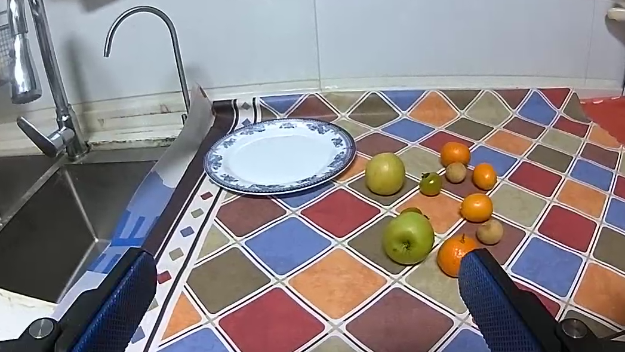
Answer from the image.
From which side should air be blown at the steel sink at 8,213 to move it toward the photo's middle, right or left?
left
Reading the image line by line, starting at the top like a page of text, which of the green apple at 408,238 or the small green fruit at 430,183 comes earlier?
the small green fruit
Is the green apple at 408,238 lost if only the left half of the frame is kept?
yes
